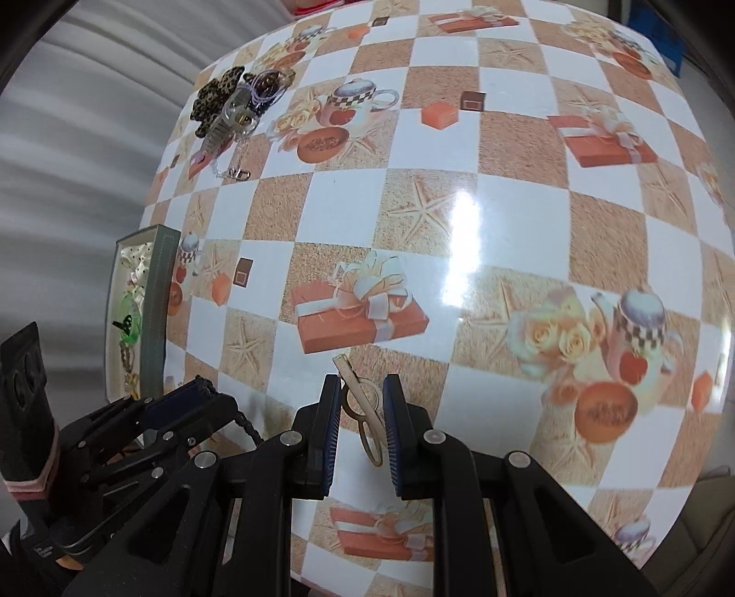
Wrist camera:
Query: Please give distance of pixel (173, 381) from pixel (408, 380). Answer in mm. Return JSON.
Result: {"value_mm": 281}
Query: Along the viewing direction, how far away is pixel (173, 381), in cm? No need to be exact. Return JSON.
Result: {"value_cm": 28}
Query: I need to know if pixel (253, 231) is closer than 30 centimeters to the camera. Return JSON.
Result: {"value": true}
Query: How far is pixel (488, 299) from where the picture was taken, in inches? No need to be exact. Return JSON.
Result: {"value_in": 6}
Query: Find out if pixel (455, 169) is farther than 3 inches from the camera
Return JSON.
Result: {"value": true}
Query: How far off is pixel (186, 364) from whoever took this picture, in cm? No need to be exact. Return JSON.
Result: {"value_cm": 27}
